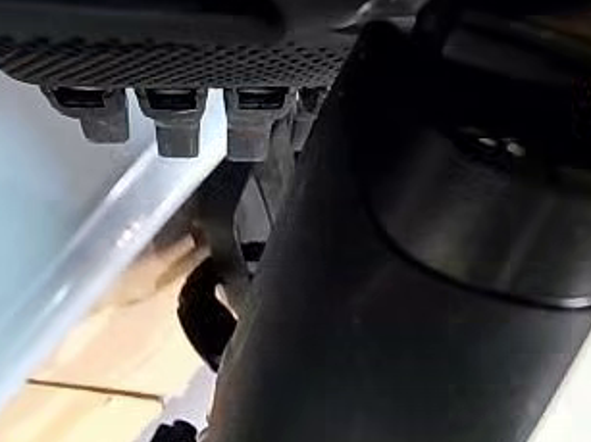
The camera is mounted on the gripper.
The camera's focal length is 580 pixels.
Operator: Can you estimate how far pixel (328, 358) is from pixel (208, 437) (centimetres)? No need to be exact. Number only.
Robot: 4
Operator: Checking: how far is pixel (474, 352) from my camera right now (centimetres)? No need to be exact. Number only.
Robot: 7
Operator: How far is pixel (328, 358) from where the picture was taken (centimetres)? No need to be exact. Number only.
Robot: 8
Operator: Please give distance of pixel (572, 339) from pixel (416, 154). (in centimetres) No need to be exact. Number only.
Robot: 3
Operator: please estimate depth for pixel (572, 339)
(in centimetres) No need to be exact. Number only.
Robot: 7
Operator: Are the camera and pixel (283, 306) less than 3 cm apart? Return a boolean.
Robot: False
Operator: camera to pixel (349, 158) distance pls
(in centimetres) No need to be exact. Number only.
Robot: 7
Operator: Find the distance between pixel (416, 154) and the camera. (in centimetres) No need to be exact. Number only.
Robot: 6
